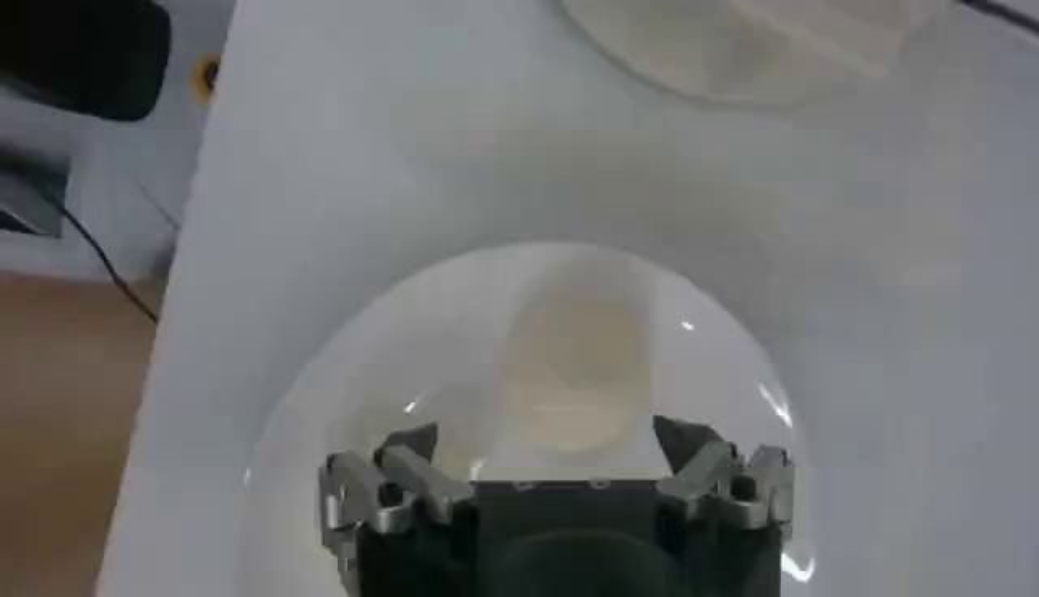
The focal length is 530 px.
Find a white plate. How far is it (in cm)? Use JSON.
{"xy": [413, 367], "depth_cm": 27.3}
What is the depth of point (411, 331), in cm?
27.0
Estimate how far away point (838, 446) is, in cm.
33.5
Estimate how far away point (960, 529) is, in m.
0.353
